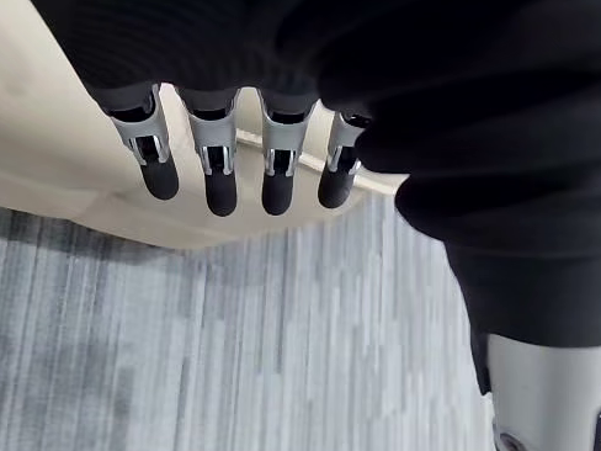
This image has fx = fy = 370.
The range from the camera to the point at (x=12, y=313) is 55.9 centimetres.
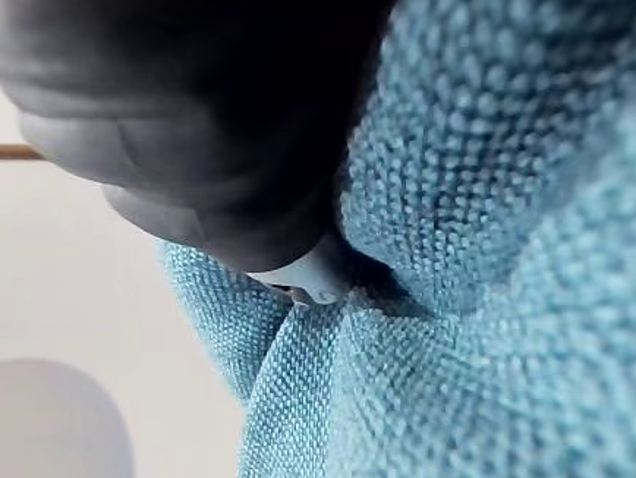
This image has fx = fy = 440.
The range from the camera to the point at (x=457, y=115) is 5.1 centimetres.
